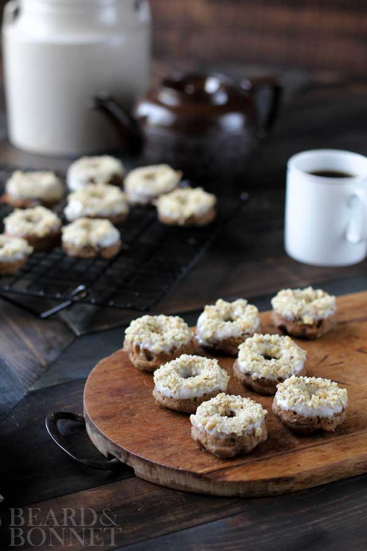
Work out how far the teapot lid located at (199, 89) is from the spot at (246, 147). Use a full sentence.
Taking depth into account, the teapot lid located at (199, 89) and the spot at (246, 147) are 3.1 inches apart.

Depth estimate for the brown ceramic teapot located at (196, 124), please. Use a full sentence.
Looking through the camera, the brown ceramic teapot located at (196, 124) is about 44.0 inches away.

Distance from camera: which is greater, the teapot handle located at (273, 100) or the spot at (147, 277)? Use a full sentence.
Of the teapot handle located at (273, 100) and the spot at (147, 277), the one with the larger depth is the teapot handle located at (273, 100).

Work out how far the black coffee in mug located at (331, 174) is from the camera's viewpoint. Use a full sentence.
The black coffee in mug located at (331, 174) has a depth from the camera of 41.1 inches.

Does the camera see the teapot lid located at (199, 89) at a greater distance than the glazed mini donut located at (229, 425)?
Yes.

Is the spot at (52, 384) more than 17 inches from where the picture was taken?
Yes.

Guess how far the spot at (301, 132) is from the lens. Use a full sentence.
Along the camera's viewing axis, the spot at (301, 132) is 51.4 inches out.

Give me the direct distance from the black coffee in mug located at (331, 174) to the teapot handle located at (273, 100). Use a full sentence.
Going straight from the black coffee in mug located at (331, 174) to the teapot handle located at (273, 100) covers 8.0 inches.

